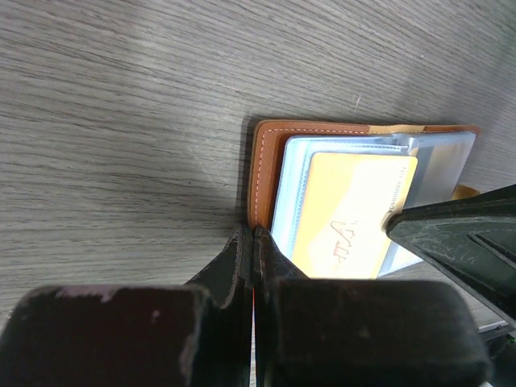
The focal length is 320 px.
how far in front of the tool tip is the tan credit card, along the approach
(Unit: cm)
1.5
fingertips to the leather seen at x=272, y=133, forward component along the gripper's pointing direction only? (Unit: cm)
2.3
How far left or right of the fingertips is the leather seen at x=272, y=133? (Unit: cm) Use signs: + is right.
+0.9
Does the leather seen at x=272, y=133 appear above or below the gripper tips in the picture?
above
